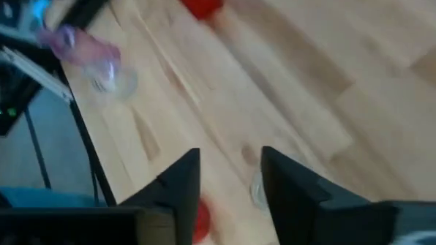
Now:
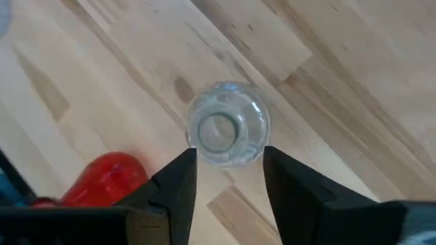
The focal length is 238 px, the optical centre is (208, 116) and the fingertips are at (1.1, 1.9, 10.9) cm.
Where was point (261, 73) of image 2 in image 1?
[311, 149]
